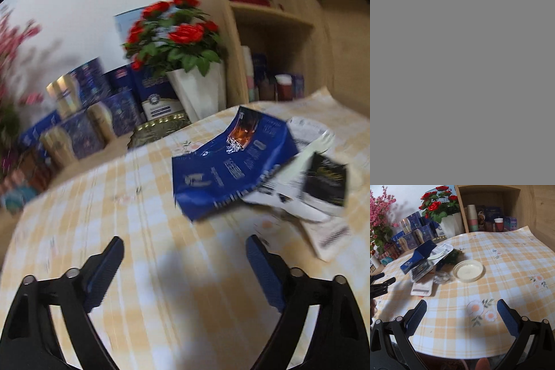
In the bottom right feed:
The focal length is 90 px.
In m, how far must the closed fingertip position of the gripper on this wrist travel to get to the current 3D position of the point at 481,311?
0.072

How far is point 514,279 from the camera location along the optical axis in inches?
8.38

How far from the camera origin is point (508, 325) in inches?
2.80

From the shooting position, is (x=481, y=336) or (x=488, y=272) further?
(x=488, y=272)

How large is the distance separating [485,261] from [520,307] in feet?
0.622

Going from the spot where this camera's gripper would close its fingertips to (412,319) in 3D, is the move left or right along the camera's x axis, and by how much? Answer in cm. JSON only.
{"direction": "left", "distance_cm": 4.9}

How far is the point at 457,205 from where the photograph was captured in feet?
1.327

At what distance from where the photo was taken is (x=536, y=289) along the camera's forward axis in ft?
0.558

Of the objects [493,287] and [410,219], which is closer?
[493,287]

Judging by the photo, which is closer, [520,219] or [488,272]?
[488,272]

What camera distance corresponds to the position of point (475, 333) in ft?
0.471

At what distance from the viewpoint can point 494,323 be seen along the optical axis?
150 millimetres

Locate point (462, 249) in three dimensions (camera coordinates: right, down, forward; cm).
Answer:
(0.0, -12.8, 39.4)

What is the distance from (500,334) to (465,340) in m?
0.067

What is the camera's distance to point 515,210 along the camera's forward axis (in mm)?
435

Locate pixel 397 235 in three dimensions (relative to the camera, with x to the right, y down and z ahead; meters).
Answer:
(-0.760, -0.480, 0.721)

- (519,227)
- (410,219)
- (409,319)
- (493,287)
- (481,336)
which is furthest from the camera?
(410,219)

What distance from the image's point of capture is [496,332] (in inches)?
5.30

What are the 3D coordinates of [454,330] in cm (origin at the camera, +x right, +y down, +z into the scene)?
(-1.6, 10.8, 15.7)

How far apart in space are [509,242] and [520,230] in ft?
0.825

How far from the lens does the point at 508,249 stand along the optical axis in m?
0.323

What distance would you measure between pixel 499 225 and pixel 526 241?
235 mm

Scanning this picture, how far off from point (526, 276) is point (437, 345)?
28.8 cm

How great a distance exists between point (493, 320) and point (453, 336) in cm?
8.8

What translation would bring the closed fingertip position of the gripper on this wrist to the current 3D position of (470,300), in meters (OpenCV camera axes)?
(0.018, 0.020, 0.071)

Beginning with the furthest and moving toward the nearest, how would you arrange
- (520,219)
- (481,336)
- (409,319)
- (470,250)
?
(520,219) → (470,250) → (481,336) → (409,319)

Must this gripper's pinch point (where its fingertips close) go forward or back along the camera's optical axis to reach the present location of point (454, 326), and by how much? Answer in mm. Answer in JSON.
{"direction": "forward", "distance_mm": 33}
